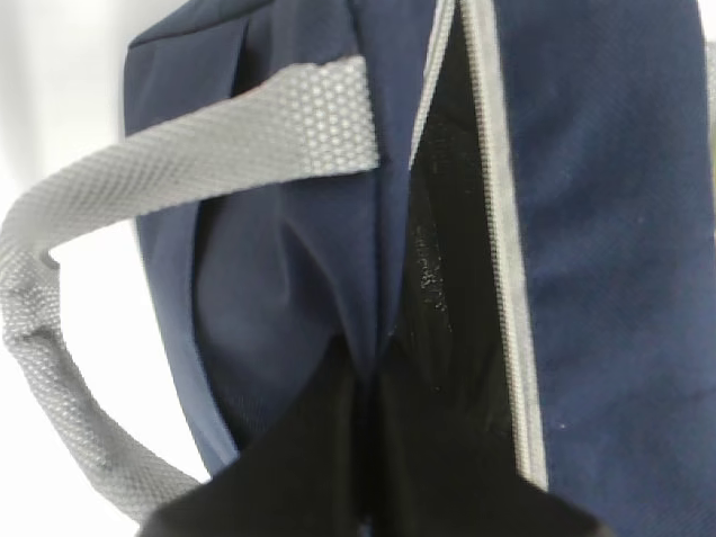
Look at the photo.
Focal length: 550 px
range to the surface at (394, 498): 70 mm.
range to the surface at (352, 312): 112 mm.
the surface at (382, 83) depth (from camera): 102 mm.
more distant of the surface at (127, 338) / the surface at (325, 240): The surface at (127, 338).
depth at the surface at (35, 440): 298 mm.
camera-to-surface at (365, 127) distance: 104 mm.
